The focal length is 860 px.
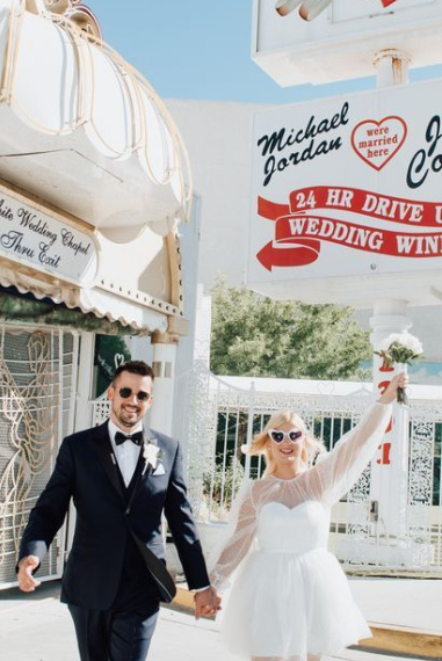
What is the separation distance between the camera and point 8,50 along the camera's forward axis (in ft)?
19.6

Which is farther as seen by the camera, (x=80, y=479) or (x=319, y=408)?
(x=319, y=408)

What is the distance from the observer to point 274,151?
39.2 ft

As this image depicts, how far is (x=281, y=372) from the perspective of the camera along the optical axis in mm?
27248

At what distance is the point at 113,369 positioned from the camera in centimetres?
996

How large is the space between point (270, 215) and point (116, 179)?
197 inches

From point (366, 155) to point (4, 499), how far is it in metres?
6.32

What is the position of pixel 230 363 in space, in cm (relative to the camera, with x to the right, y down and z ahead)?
(29, 102, 2670)

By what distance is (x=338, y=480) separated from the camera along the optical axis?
413 cm

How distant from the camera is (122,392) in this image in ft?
12.3

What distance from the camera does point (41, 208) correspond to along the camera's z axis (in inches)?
283

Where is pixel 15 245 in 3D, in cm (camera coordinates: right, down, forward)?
(-165, -69, 697)

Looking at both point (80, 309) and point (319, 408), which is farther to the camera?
point (319, 408)

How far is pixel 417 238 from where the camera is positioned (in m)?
10.8

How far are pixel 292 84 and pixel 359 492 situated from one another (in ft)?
20.5

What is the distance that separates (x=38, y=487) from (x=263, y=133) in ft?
19.8

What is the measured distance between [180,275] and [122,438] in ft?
19.5

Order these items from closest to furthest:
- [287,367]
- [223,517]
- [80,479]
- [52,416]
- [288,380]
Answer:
[80,479]
[52,416]
[223,517]
[288,380]
[287,367]

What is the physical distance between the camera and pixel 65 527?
8.83 meters

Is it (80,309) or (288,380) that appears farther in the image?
(288,380)

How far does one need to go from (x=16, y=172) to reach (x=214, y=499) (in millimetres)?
5634

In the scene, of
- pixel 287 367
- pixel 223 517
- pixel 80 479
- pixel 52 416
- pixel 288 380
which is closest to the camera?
pixel 80 479

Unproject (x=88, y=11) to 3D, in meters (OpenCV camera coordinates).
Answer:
(-1.37, -3.32, 8.89)
